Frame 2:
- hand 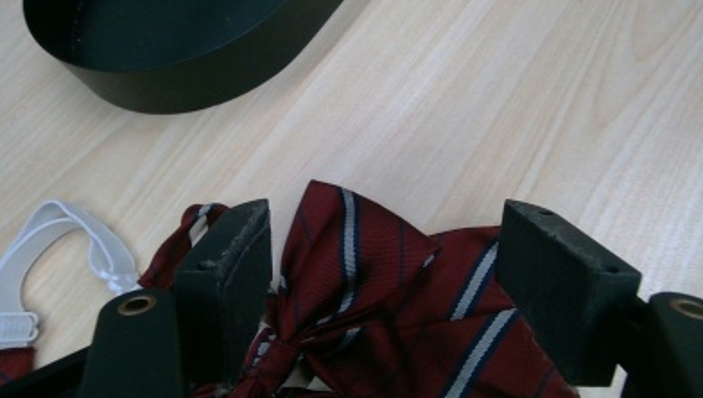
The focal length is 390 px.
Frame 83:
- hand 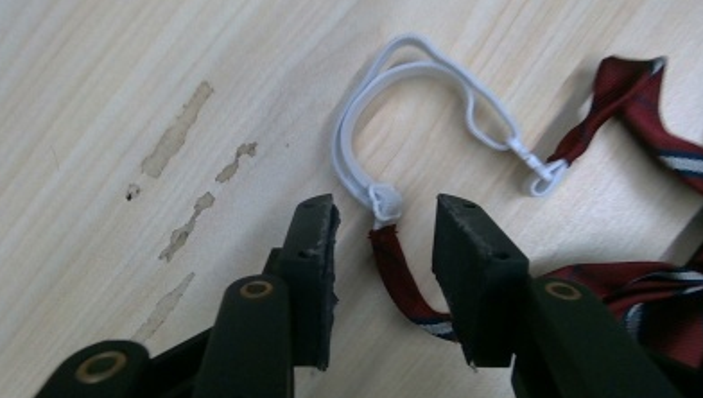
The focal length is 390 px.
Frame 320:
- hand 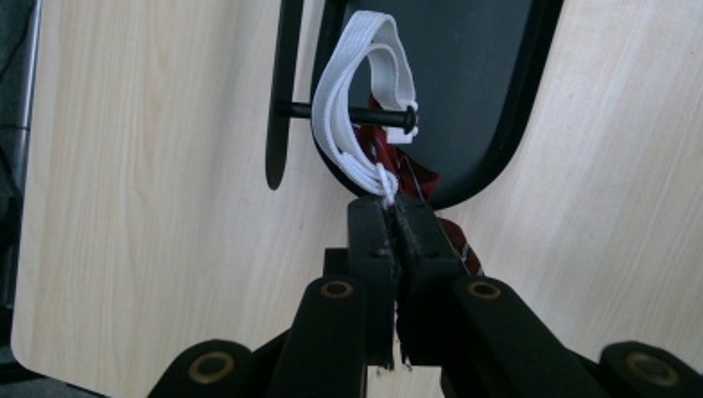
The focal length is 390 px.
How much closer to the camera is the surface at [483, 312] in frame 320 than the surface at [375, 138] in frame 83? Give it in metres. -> 0.064 metres.
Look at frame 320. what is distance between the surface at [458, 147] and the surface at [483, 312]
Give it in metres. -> Around 0.247 metres.
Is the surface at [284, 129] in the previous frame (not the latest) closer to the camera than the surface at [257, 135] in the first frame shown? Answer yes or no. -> Yes.
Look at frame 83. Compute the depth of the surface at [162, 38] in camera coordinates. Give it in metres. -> Around 0.139 metres.
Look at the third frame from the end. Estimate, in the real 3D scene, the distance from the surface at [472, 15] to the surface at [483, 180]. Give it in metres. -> Around 0.089 metres.
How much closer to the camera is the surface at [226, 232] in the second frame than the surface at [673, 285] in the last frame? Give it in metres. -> 0.166 metres.
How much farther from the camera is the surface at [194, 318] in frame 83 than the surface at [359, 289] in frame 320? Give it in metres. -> 0.061 metres.
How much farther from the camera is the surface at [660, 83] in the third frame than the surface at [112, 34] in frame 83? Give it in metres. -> 0.136 metres.
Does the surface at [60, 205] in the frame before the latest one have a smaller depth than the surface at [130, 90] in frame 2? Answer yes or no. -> Yes.
